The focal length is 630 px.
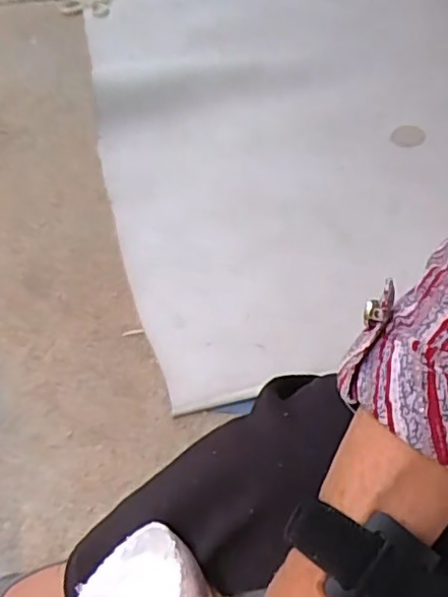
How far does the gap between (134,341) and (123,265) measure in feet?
0.417

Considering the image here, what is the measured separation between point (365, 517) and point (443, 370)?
6.1 centimetres

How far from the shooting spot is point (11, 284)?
2.957 feet

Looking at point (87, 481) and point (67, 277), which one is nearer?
point (87, 481)

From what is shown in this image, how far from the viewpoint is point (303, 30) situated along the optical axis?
1.269 meters

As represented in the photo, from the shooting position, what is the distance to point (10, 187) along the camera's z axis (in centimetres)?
100.0

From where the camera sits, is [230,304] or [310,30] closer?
[230,304]

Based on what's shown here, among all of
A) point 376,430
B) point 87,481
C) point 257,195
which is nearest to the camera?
point 376,430

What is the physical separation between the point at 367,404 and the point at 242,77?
3.245 ft

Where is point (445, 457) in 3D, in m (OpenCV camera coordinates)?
(0.082, 0.059, 0.224)

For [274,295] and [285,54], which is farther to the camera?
[285,54]

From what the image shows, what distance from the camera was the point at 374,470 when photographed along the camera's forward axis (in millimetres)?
228

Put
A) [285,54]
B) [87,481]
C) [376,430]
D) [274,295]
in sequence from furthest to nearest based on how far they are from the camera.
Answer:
[285,54]
[274,295]
[87,481]
[376,430]

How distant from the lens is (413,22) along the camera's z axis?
4.255 ft

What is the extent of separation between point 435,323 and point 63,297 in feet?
2.308

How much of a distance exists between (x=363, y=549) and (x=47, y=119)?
39.57 inches

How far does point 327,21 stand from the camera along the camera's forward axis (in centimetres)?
127.5

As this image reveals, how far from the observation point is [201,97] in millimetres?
1098

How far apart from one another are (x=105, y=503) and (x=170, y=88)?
0.727m

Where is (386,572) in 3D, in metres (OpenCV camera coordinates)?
(0.057, 0.096, 0.214)

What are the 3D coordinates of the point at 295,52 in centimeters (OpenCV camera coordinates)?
(14.5, -49.8, 126.7)

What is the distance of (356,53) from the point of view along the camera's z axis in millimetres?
1272

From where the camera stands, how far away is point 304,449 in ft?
0.941
